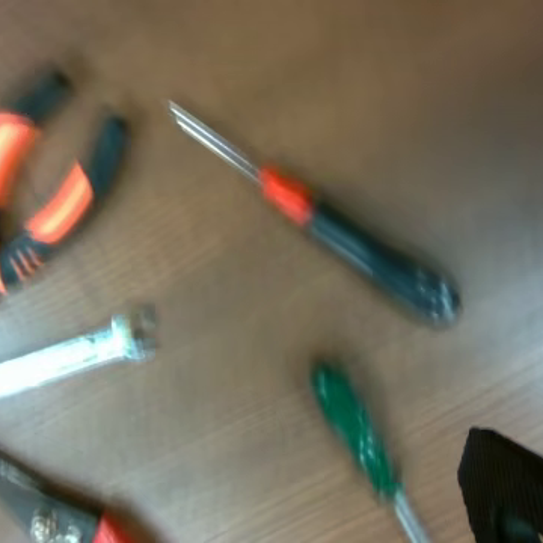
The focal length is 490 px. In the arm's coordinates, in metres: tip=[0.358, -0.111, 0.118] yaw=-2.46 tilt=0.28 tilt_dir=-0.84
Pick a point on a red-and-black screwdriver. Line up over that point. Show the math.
Red-and-black screwdriver: pixel (403, 278)
Where the gripper would land: (229, 304)
Gap right in the image ≈ 0.074 m
Gap up in the image ≈ 0.013 m
Image right, in the arm's axes = (cos(yaw), sin(yaw)) = (cos(-2.46), sin(-2.46)) = (-0.777, -0.630)
Image up, in the arm's axes = (-sin(yaw), cos(yaw)) = (0.630, -0.777)
Move = gap right * image right + gap up * image up = 0.074 * (-0.777, -0.630) + 0.013 * (0.630, -0.777) = (-0.049, -0.057) m
Target = tip + move = (0.358, -0.111) + (-0.049, -0.057) = (0.309, -0.168) m
Length of the move = sqrt((-0.049)^2 + (-0.057)^2) = 0.075 m
Lined up to begin with (within 0.02 m)? 0.075 >= 0.02, so no
